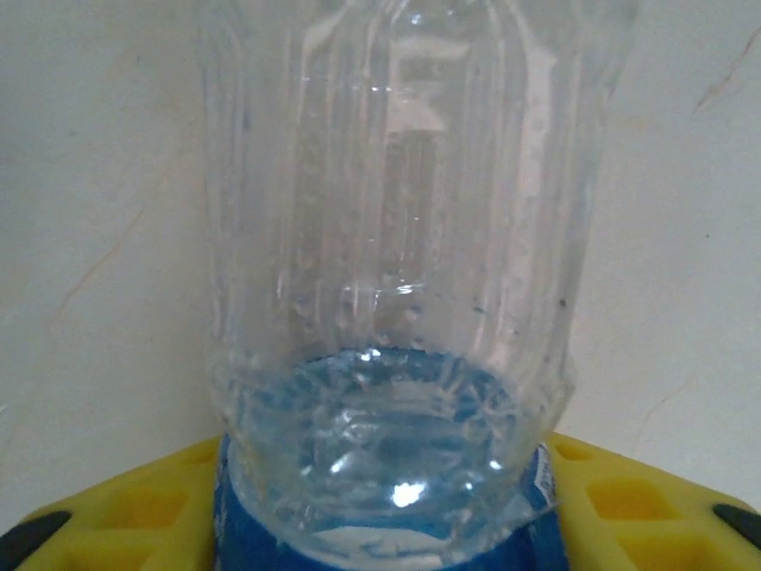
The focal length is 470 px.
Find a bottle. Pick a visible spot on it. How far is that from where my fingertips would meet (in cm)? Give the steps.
Where the fingertips would meet: at (389, 458), depth ~ 9.4 cm
Bottle: at (402, 148), depth ~ 11.0 cm
Forward = object depth - fingertip depth = 11.0 - 9.4 = 1.6 cm
Right of the fingertips ~ 0.3 cm
Down from the fingertips ~ -6.7 cm
Distance = sqrt(forward**2 + right**2 + down**2) = sqrt(1.6**2 + 0.3**2 + (-6.7)**2) = 6.9 cm
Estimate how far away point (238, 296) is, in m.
0.104
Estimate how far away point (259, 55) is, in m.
0.100
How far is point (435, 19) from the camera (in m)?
0.109
